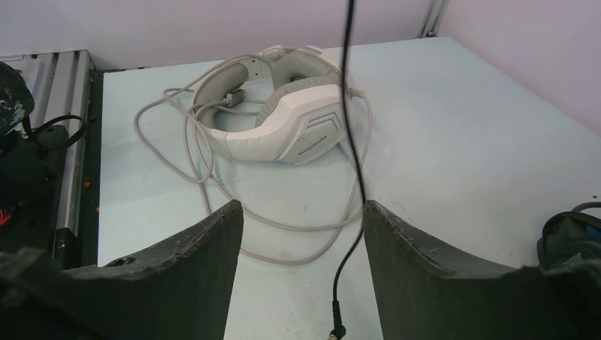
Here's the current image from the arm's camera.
Lateral shift needed to align the end effector with the white headphones near (299, 130), in inches? Reply in plain English. -> In the left-right direction, the white headphones near (299, 130) is displaced from the claw by 0.1 inches left.
Relative to the hand, does the all-black headphones near (568, 244) fall on the left or right? Reply in plain English. -> From the hand's current position, the all-black headphones near (568, 244) is to the right.
Please report the distance between the lens and the all-black headphones near (568, 244). (Unit: inches) Reply in plain English. -> The all-black headphones near (568, 244) has a depth from the camera of 10.1 inches.
